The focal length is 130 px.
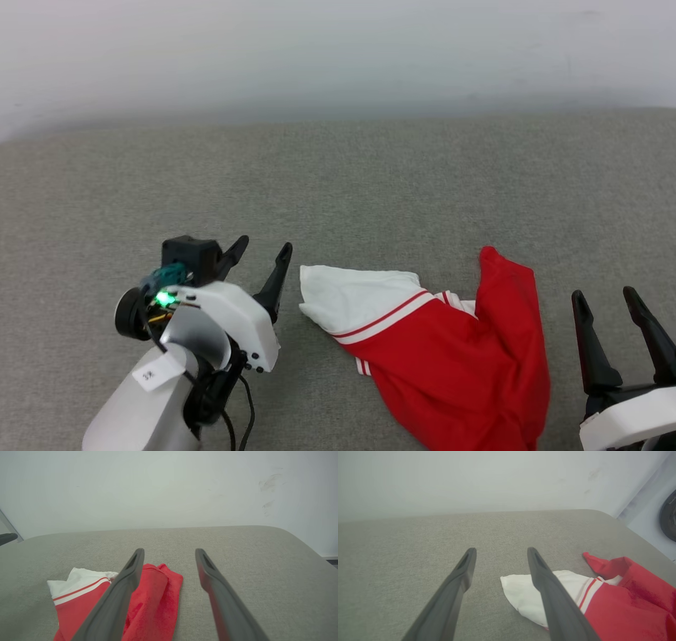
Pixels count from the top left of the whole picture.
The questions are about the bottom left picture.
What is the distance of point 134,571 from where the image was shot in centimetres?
8.1

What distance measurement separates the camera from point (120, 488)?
575mm

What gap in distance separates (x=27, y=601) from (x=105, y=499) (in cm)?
49.0

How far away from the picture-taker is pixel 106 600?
62 millimetres

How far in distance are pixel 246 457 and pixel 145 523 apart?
1.652ft

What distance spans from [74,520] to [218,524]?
759 millimetres

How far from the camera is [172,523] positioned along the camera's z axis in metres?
0.645

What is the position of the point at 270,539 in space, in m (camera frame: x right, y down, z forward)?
(0.298, -0.015, 0.368)

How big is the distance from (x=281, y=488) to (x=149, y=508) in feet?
1.869

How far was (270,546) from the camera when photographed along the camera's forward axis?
0.338 meters

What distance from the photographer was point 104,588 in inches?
7.87

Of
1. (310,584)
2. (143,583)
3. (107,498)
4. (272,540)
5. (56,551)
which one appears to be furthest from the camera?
(107,498)

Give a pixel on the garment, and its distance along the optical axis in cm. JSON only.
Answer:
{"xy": [156, 598], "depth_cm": 16.4}

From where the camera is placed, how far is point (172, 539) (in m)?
0.399

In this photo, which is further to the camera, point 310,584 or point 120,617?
point 310,584

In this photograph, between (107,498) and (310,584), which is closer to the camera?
(310,584)

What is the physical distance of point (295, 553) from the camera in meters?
0.308

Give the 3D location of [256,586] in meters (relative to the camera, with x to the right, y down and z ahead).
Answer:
(0.167, 0.080, 0.239)
